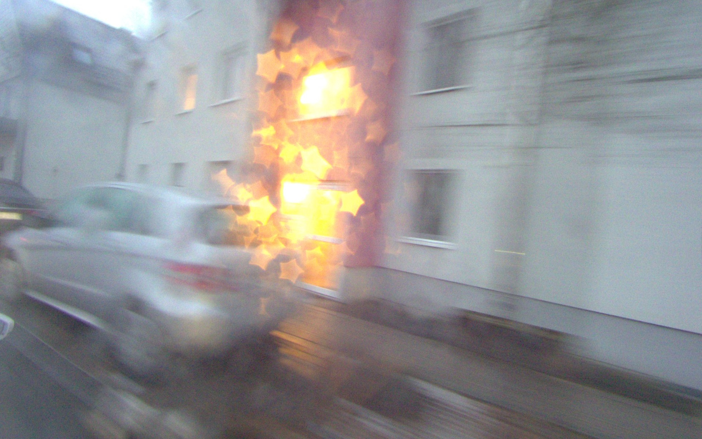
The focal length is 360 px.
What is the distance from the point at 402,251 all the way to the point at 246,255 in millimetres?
4248

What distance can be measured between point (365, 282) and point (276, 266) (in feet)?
12.0

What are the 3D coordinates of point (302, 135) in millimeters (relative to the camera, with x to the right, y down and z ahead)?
(-1074, -1941, 7721)

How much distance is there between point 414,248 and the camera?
22.4ft

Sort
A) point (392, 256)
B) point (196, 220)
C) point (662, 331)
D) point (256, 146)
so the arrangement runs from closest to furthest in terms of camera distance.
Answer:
point (196, 220) → point (662, 331) → point (392, 256) → point (256, 146)

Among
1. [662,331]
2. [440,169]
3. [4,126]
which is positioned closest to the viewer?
[662,331]

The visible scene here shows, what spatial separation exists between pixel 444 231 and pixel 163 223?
15.6ft

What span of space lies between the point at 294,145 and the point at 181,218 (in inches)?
200

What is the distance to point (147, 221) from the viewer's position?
10.6 ft

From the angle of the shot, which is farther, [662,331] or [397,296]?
[397,296]

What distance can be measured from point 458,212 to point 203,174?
6.69 meters

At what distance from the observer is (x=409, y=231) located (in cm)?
703

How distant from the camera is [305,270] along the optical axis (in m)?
3.99

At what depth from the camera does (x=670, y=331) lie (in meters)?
4.41

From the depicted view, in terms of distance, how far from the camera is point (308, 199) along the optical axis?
25.1 ft

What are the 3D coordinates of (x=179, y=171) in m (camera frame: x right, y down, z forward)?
(-5.21, -1.66, 10.84)

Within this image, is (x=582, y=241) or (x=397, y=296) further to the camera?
(x=397, y=296)

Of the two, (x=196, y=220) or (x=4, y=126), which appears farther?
(x=4, y=126)

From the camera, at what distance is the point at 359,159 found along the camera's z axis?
663 cm

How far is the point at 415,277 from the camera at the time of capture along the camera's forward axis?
6.79 m

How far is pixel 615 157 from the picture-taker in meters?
4.84

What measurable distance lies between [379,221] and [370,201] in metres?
0.49

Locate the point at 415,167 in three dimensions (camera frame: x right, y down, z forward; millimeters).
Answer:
(1192, -1130, 6889)
